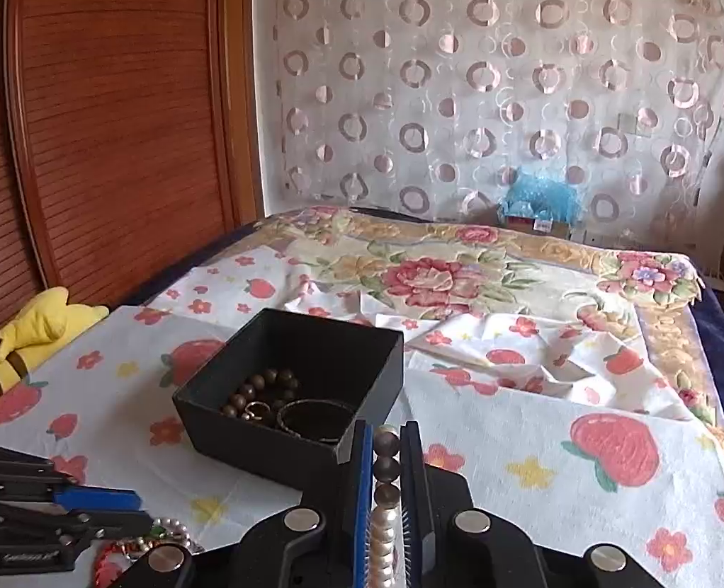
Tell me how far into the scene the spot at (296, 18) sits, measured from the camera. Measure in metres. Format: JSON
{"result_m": 1.911}
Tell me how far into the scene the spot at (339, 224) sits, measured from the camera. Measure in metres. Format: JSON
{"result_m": 1.449}
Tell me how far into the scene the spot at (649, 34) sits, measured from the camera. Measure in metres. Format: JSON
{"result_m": 1.334}
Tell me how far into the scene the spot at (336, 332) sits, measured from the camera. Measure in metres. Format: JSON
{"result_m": 0.345}
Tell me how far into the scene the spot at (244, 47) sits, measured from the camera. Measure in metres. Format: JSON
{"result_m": 1.972}
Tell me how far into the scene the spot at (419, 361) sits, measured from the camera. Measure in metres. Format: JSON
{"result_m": 0.799}
